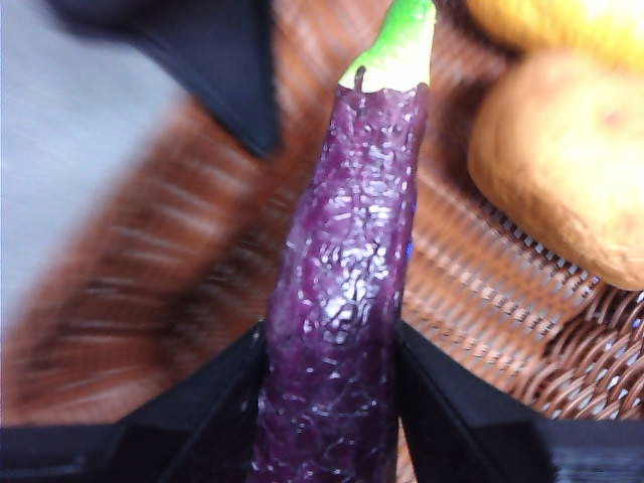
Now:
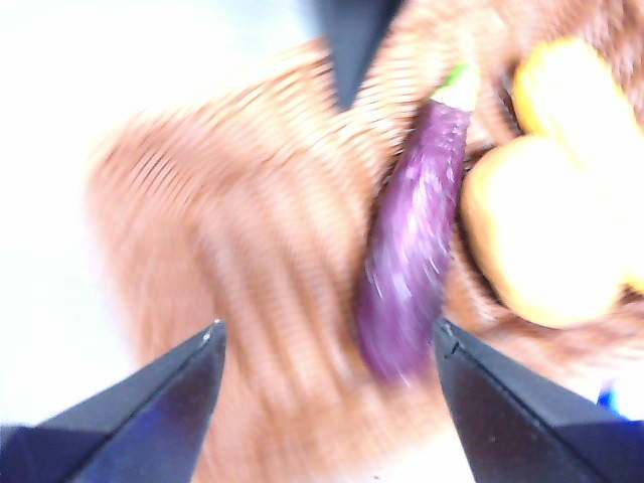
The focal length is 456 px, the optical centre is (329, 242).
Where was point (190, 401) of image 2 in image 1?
on the gripper
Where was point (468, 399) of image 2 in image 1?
on the gripper
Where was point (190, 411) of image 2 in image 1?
on the gripper
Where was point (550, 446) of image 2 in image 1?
on the gripper
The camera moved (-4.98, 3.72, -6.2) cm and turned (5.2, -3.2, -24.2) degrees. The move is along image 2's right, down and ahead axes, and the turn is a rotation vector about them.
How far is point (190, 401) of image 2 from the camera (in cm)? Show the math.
In image 1: it moves with the camera, so can't triangulate
Depth: about 8.8 cm
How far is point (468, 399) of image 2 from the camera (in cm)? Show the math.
In image 1: it moves with the camera, so can't triangulate
Depth: about 9.1 cm
